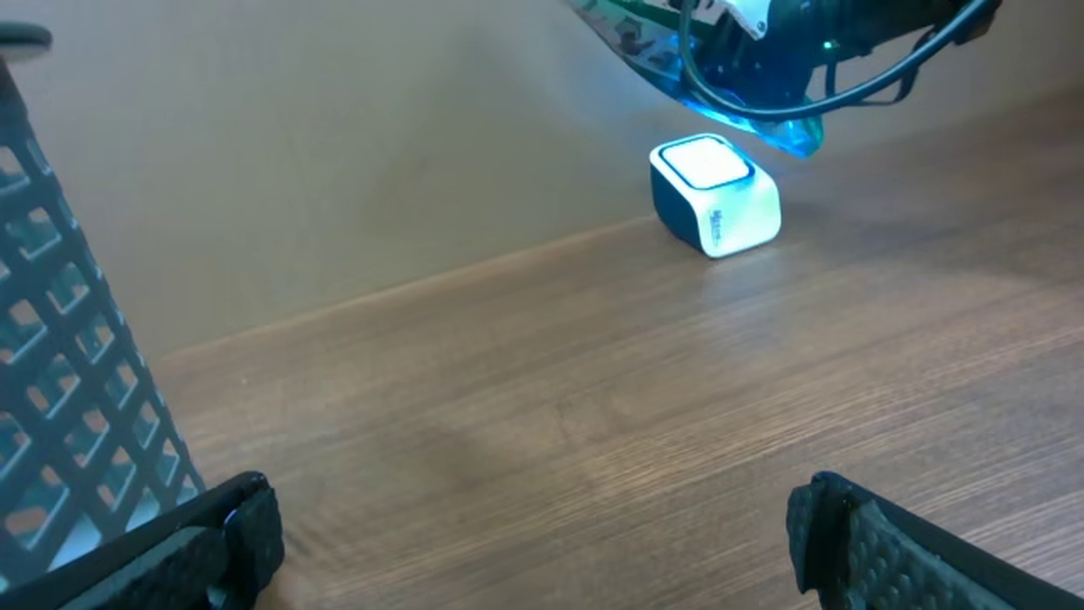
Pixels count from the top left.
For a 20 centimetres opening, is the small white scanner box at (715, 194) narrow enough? yes
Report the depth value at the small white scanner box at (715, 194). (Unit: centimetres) 51.1 centimetres
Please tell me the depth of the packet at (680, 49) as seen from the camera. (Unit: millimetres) 383 millimetres
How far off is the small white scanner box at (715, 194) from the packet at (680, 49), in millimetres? 161 millimetres
